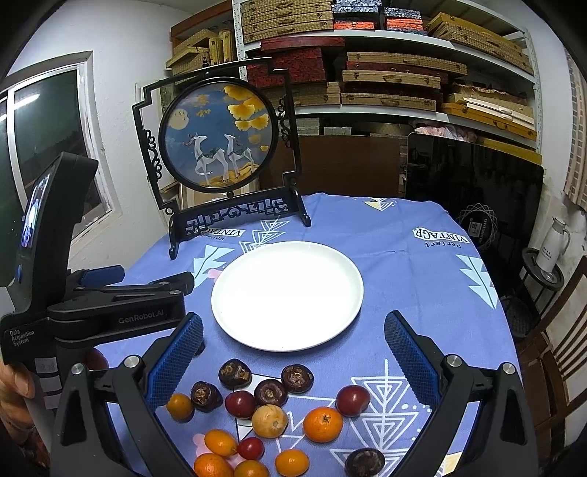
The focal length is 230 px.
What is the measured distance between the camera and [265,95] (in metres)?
0.456

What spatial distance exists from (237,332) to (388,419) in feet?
0.810

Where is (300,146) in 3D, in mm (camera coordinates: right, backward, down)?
(32, -1199, -591)

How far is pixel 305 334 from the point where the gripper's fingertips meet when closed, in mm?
212

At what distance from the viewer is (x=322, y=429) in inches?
7.10

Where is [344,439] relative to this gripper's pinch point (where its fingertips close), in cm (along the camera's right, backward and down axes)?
(5.6, -5.8, 18.3)

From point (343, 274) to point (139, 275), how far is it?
0.495m

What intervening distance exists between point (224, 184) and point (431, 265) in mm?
527

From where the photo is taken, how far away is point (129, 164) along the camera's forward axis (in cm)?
107.8

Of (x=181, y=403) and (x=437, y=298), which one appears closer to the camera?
(x=181, y=403)

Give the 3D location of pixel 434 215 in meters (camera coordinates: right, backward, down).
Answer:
(0.406, -0.563, -0.098)

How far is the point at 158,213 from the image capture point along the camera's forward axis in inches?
54.73

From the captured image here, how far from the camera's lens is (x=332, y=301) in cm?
36.5

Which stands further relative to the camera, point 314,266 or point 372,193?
point 372,193

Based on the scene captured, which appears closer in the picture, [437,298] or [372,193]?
[437,298]

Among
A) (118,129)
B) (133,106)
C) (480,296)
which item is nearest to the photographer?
(480,296)

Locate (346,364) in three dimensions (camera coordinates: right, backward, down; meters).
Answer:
(0.071, -0.276, 0.157)

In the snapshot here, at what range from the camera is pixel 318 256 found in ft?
1.477

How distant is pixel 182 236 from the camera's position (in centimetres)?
59.4

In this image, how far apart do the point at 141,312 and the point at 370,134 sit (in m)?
1.292

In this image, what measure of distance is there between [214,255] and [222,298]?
177 mm

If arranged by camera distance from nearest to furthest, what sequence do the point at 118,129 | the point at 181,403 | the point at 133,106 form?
1. the point at 181,403
2. the point at 133,106
3. the point at 118,129

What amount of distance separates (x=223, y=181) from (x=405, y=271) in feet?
1.582

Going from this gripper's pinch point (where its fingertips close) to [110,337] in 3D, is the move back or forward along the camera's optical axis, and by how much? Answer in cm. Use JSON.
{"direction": "back", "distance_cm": 4.8}

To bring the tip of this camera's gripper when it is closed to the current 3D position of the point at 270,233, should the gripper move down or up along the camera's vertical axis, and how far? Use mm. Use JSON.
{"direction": "up", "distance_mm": 79}

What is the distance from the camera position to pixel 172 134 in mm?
447

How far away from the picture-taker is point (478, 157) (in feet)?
2.645
